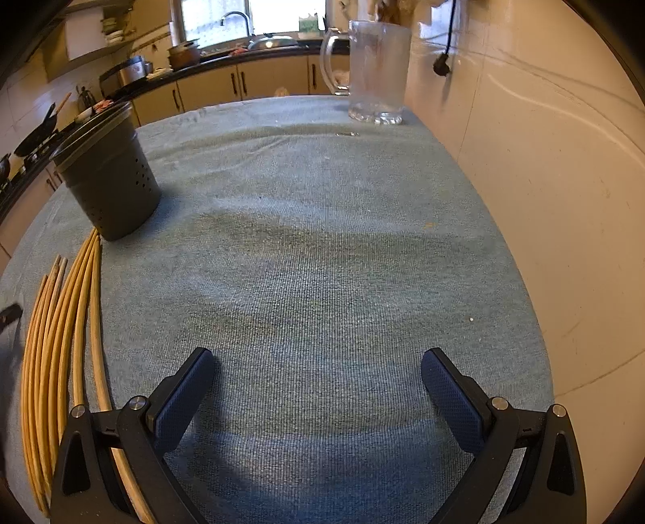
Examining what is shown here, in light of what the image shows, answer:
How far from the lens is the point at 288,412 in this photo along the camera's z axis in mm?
97

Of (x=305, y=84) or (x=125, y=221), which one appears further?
(x=305, y=84)

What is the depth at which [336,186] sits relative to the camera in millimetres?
185

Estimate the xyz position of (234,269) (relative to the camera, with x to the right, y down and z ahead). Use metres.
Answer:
(-0.049, -0.005, 0.142)

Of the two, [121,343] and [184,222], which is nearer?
[121,343]

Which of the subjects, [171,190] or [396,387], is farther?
[171,190]

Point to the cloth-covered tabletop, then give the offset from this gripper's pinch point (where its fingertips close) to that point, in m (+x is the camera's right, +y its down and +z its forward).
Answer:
(323,282), offset (0.002, -0.034, 0.007)

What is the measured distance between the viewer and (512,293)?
128 mm

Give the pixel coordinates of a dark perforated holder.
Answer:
(108,177)

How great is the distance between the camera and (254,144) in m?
0.236

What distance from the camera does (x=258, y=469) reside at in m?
0.081

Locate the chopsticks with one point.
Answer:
(60, 334)

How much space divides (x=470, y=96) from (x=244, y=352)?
1.680ft

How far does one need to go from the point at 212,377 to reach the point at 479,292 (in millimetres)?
158

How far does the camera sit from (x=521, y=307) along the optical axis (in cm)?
12.2

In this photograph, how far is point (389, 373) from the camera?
4.21 inches

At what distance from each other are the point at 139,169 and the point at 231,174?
0.086 metres

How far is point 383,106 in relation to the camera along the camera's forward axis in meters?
0.262

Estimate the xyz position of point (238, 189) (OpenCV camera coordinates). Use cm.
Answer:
(-6.5, -7.3, 18.8)

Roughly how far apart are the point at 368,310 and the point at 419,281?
0.122 feet
